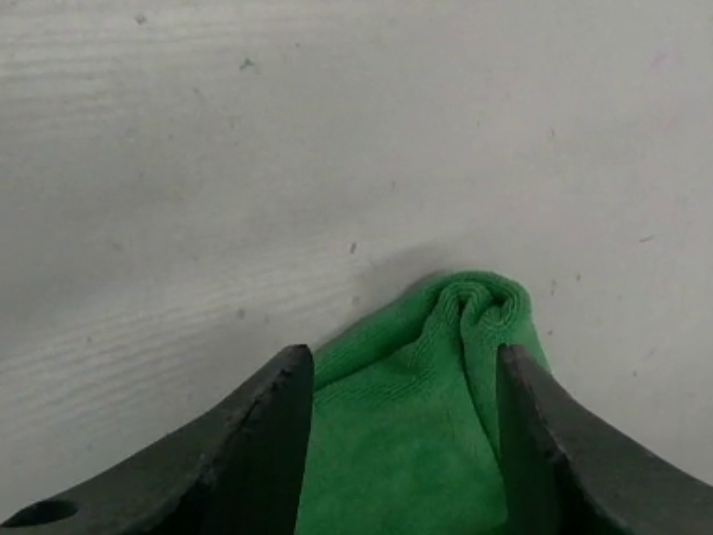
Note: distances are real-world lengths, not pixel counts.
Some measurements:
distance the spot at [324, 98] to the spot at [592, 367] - 18.1 cm
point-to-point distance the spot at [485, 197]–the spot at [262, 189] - 9.2 cm
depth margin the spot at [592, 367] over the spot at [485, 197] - 5.0 cm
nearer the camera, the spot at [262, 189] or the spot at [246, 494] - The spot at [246, 494]
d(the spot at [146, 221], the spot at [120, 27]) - 5.5 cm
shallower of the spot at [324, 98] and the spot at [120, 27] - The spot at [120, 27]
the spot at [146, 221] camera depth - 21.9 cm
